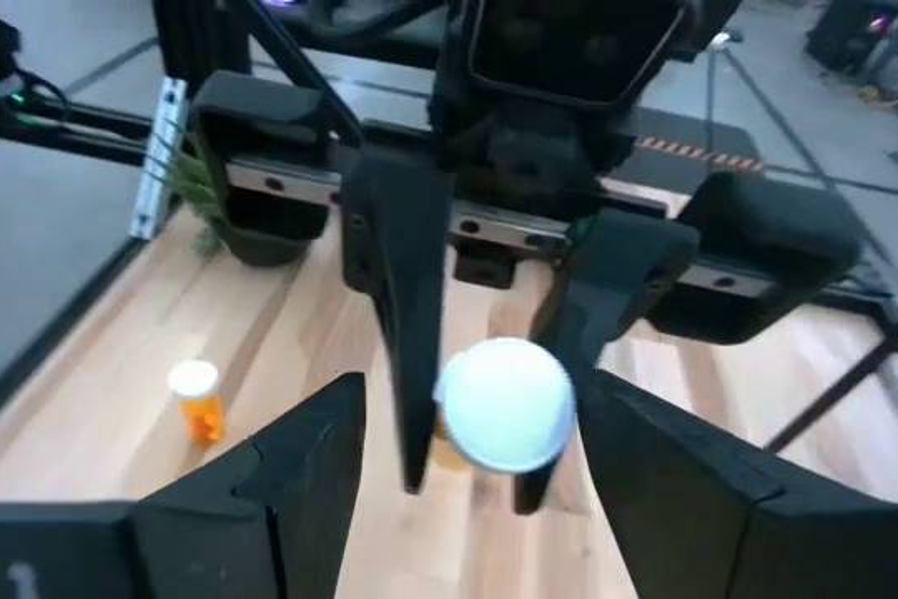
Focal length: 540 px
From the camera's view, which way would the small orange bottle at <193, 375> have to be slid to move it toward the gripper, right or left? Answer: Right
To widen the gap between the small orange bottle at <193, 375> and the white cap at <504, 385> by moving only the small orange bottle at <193, 375>, should it be shoved left or right in the image? Answer: Left
A rope from the camera is just long enough to reach the small orange bottle at <193, 375>. Would it reach the white cap at <504, 385> too? Answer: Yes
